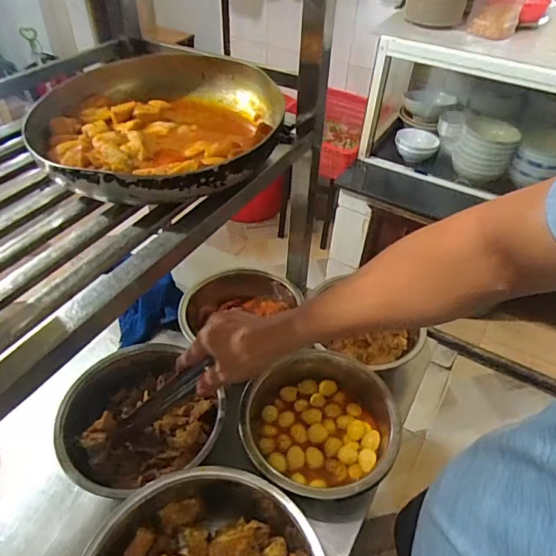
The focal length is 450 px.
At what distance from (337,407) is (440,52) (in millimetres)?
1094

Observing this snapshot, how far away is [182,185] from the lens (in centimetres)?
41.7

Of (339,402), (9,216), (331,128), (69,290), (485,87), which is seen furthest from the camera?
(331,128)

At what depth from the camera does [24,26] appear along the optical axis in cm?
219.4

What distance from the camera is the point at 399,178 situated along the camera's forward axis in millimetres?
1495

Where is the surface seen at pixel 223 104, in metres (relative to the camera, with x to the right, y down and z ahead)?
(-0.073, -0.233, 0.599)

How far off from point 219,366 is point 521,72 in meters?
1.184

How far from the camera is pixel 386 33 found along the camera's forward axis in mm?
1339

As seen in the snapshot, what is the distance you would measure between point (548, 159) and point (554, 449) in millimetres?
1337

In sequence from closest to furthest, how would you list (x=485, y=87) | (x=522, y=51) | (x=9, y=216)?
(x=9, y=216), (x=522, y=51), (x=485, y=87)

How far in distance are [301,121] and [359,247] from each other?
1.010 meters

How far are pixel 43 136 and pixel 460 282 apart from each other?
0.468 metres

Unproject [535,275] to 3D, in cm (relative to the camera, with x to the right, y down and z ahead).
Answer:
(21.0, -0.2, 36.3)

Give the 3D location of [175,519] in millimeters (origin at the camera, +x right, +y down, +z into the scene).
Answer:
(-113, 266, 490)

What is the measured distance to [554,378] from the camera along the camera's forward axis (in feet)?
4.857

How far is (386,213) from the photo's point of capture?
4.703 ft

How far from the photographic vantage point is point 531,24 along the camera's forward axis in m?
1.299

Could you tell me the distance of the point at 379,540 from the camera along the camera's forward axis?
113.5cm

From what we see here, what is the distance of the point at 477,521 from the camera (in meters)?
0.274

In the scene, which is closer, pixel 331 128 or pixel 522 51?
pixel 522 51

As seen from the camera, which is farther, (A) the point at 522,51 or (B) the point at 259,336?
(A) the point at 522,51

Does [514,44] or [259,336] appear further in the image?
[514,44]

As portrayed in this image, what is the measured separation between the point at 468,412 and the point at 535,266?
122.1 cm
